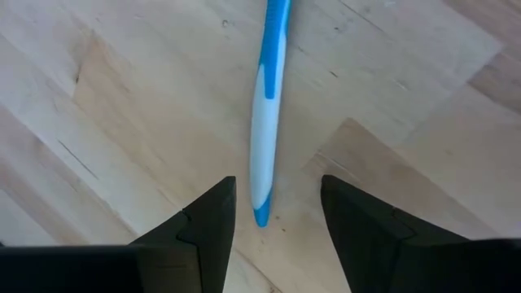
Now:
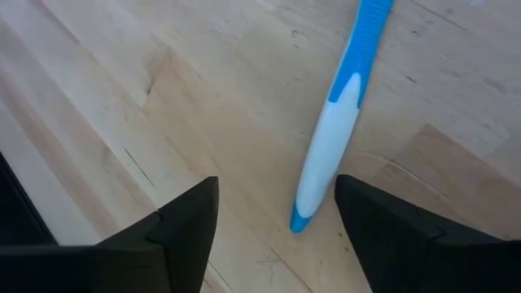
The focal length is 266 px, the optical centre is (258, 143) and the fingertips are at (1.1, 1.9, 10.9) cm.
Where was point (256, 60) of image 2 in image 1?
[187, 49]
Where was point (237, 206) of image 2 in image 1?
[184, 197]
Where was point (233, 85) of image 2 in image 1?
[166, 74]
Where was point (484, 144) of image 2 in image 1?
[394, 136]
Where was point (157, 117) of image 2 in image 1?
[90, 107]
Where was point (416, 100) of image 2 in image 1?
[339, 95]
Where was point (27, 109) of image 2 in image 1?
out of view
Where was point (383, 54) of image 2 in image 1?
[309, 49]
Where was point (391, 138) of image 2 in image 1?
[317, 130]
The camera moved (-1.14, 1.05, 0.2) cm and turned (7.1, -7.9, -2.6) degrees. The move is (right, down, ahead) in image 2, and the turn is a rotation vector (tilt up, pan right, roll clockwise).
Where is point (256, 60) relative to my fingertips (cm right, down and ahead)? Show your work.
In image 1: (187, 49)
Lens distortion: small
Corrected for the turn = (187, 49) rotated by (-7.1, 7.9, 2.6) degrees = (230, 84)
Shift in x = 230 - 256 = -26 px
Pixels from centre = 230 - 258 = -28 px
Depth = (focal length * move right - pixels from centre * move ahead) / shift = (266 * (-1.14) - (-28) * 0.2) / (-26) = (-303.24 - (-5.6)) / (-26) = -297.64 / (-26) = 11.4 cm
Right of the camera = (x - centre x) * depth / focal length = (256 - 258) * 11.4 / 266 = -0.1 cm
Down from the camera = (y - centre y) * depth / focal length = (60 - 143) * 11.4 / 266 = -3.6 cm
From the fingertips = (right, down, depth) - fingertips = (-0.1, -3.6, 11.4) - (1.1, 1.9, 10.9) = (-1.2, -5.5, 0.5) cm
Between the fingers? no
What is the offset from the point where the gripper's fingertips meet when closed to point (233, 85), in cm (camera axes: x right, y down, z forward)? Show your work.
In image 1: (166, 74)
Lens distortion: small
Corrected for the turn = (166, 74) rotated by (-7.1, 7.9, 2.6) degrees = (209, 107)
Shift in x = 209 - 233 = -24 px
Pixels from centre = 209 - 258 = -49 px
Depth = (focal length * move right - pixels from centre * move ahead) / shift = (266 * (-1.14) - (-49) * 0.2) / (-24) = (-303.24 - (-9.8)) / (-24) = -293.44 / (-24) = 12.2 cm
Right of the camera = (x - centre x) * depth / focal length = (233 - 258) * 12.2 / 266 = -1.1 cm
Down from the camera = (y - centre y) * depth / focal length = (85 - 143) * 12.2 / 266 = -2.7 cm
From the fingertips = (right, down, depth) - fingertips = (-1.1, -2.7, 12.2) - (1.1, 1.9, 10.9) = (-2.2, -4.6, 1.3) cm
Between the fingers? no
